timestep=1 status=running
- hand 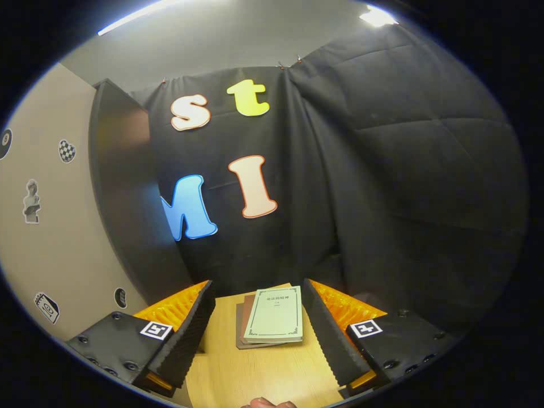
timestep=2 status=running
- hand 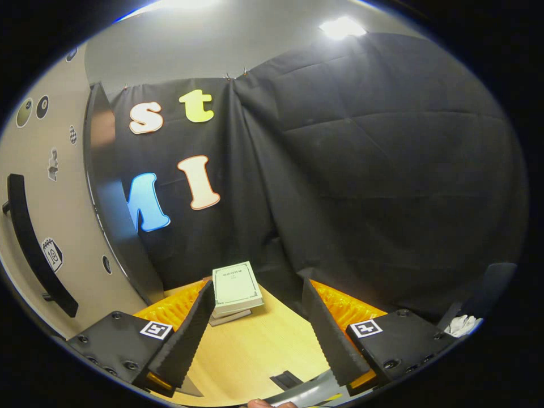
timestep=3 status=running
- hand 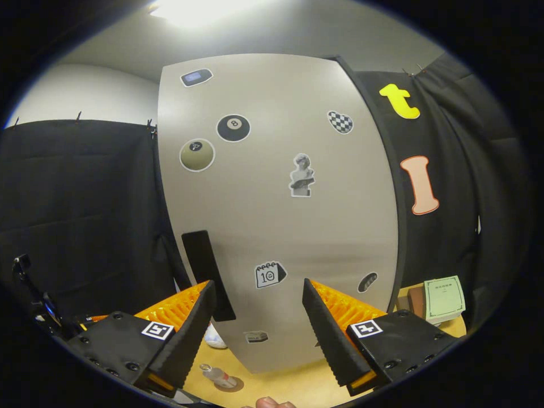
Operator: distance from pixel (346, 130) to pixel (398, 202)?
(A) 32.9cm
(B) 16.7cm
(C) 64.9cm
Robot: (B) 16.7cm
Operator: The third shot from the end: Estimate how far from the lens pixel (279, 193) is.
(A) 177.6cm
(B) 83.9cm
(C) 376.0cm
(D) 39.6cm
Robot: (B) 83.9cm
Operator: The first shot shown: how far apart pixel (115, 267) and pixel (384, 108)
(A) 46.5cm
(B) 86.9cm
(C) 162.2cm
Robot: (B) 86.9cm
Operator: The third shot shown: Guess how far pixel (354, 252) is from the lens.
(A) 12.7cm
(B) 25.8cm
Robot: (B) 25.8cm
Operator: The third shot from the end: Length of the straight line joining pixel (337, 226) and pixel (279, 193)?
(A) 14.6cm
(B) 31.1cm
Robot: (B) 31.1cm
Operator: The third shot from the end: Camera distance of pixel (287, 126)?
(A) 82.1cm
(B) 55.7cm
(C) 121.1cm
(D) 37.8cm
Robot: (A) 82.1cm
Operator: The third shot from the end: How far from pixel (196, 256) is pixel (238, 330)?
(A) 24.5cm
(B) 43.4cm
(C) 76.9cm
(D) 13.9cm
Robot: (B) 43.4cm
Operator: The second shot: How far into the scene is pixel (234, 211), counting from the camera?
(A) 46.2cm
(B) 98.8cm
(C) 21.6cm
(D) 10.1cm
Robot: (B) 98.8cm
